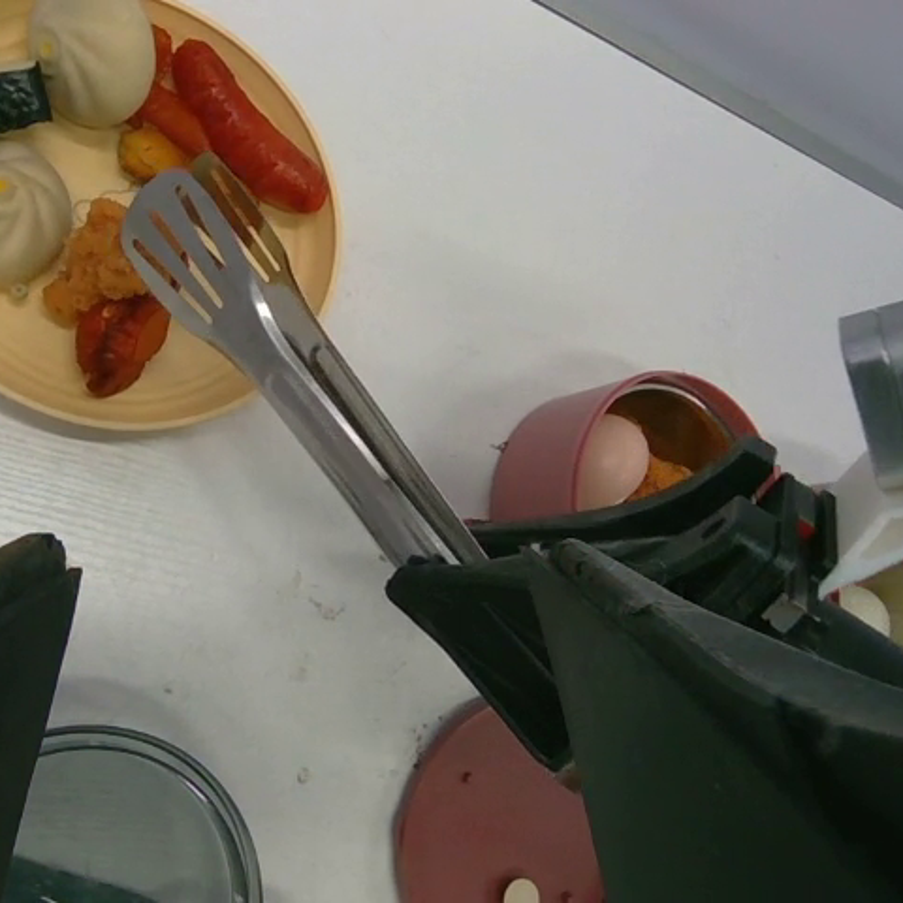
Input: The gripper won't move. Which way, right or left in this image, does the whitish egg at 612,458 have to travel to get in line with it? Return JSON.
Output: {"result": "left"}
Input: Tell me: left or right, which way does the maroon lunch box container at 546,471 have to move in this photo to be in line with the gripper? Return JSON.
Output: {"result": "left"}
